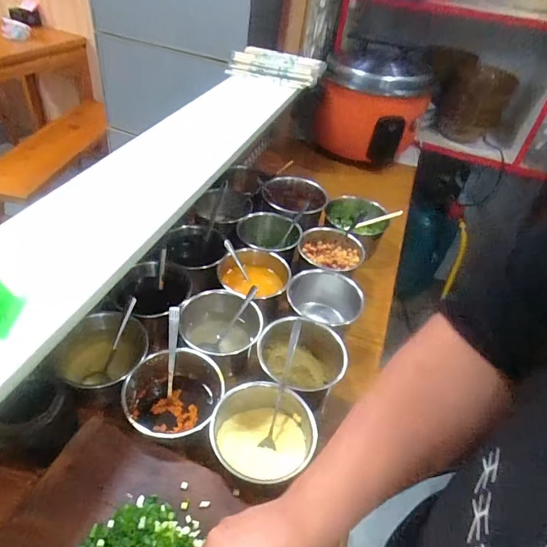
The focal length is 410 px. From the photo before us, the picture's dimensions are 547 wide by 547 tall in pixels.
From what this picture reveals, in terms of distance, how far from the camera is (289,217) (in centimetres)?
87.3

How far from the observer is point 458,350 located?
0.348m

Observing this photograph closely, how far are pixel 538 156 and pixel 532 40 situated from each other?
0.377 m

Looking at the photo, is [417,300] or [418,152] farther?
[417,300]

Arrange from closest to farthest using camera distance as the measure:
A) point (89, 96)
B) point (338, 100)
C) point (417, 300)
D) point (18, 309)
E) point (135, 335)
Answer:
point (18, 309), point (135, 335), point (338, 100), point (417, 300), point (89, 96)

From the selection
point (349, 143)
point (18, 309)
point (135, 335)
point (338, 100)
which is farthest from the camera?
point (349, 143)

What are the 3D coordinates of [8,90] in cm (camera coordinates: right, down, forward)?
(-137.0, -94.3, 205.8)

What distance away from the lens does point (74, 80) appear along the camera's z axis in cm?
216.4

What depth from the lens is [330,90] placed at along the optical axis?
1069 millimetres

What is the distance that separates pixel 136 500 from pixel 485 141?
1.542m

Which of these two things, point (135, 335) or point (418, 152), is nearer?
point (135, 335)

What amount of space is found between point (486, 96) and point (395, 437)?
1411 mm

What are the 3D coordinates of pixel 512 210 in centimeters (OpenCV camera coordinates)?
(88.3, -23.2, 155.7)

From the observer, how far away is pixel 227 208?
0.910 m

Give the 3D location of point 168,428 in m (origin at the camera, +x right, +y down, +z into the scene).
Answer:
(-0.148, 0.218, 0.570)

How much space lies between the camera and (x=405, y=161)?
1.380m

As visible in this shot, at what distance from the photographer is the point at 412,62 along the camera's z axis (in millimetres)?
1141

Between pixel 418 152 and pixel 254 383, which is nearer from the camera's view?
pixel 254 383

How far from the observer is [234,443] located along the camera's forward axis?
552 millimetres

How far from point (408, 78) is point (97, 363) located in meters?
1.019

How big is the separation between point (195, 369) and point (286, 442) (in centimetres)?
16.6

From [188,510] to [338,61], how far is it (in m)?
1.105

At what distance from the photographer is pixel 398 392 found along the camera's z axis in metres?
0.359
